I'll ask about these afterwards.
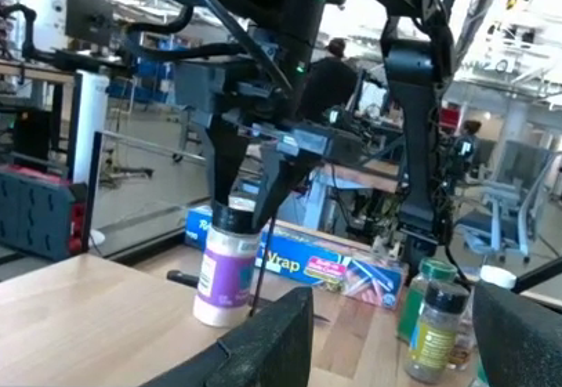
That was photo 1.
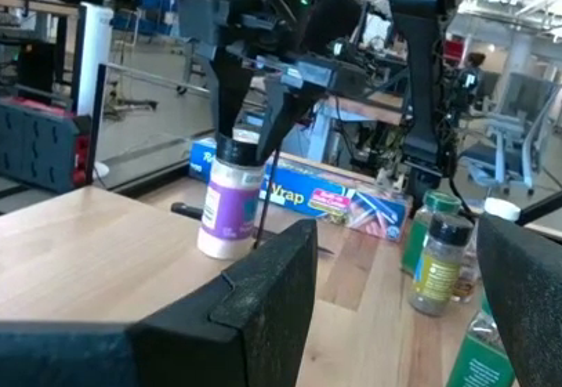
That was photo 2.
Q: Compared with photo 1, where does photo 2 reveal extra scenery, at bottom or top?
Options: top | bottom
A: bottom
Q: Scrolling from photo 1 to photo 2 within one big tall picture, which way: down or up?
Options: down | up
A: down
